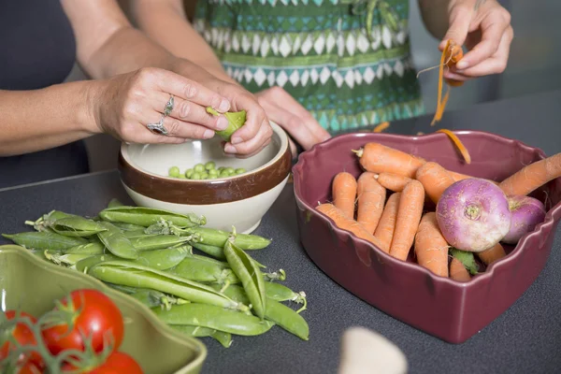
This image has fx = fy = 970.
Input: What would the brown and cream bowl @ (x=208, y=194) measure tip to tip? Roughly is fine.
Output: 16 cm
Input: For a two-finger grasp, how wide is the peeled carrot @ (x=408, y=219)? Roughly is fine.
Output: 2 cm
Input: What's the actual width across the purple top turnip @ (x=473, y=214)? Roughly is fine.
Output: 7 cm
